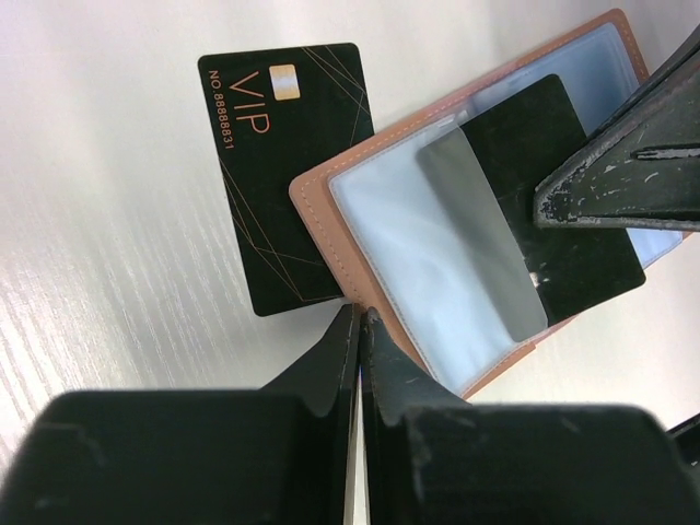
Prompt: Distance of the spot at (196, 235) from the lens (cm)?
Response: ~13.4 cm.

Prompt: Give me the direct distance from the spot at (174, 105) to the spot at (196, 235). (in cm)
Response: ~4.0 cm.

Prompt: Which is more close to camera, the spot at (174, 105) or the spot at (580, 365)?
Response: The spot at (174, 105).

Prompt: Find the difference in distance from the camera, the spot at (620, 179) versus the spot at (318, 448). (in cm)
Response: ~9.1 cm.

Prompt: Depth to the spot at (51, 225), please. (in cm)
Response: ~12.2 cm.

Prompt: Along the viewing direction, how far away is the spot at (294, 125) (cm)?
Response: ~14.1 cm.

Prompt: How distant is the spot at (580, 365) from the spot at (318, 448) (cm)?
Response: ~17.3 cm.

